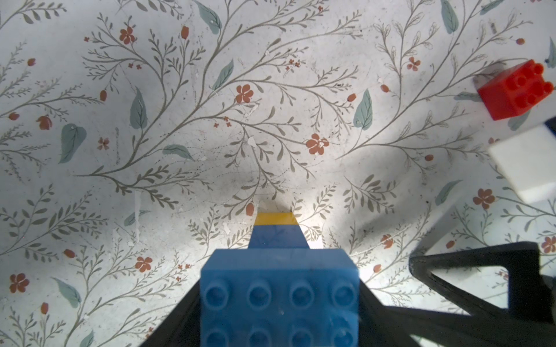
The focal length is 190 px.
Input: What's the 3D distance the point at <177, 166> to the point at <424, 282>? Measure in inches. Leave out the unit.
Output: 9.4
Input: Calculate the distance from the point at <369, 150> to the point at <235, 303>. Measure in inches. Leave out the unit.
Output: 6.2
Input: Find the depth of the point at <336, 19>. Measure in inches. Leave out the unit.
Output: 6.7
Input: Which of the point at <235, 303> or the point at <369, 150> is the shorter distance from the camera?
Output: point at <235, 303>
